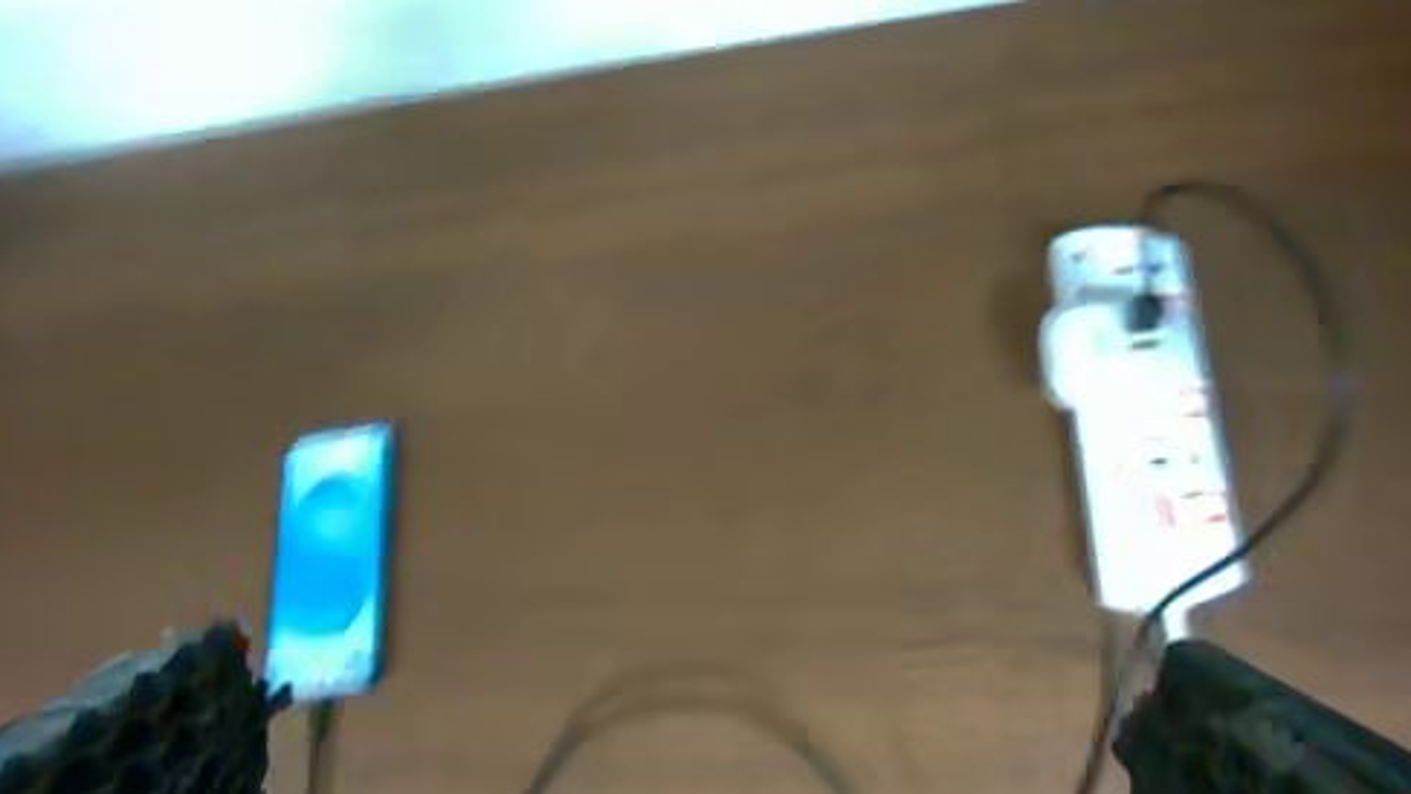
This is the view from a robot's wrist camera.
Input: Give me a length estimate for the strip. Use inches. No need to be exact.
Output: The longest measurement of the strip is around 8 inches.
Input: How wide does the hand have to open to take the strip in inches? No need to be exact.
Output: The strip measures 3 inches across.
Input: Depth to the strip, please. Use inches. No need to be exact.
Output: The depth of the strip is 19 inches.
